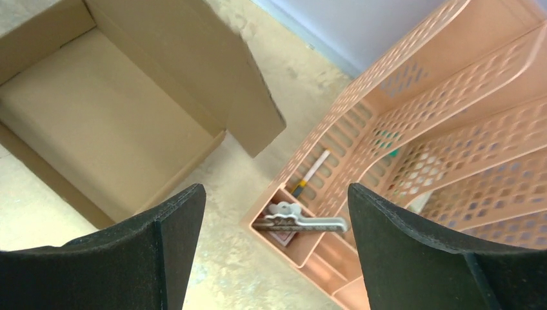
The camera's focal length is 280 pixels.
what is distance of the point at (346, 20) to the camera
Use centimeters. roughly 47.4 centimeters
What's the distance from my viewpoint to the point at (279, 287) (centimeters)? roughly 41.5 centimeters
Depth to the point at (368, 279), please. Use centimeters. roughly 11.8 centimeters
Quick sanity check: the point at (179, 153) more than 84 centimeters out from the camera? nope
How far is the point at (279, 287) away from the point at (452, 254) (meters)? roughly 0.394 meters
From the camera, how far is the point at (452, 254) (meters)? roughly 0.061 meters
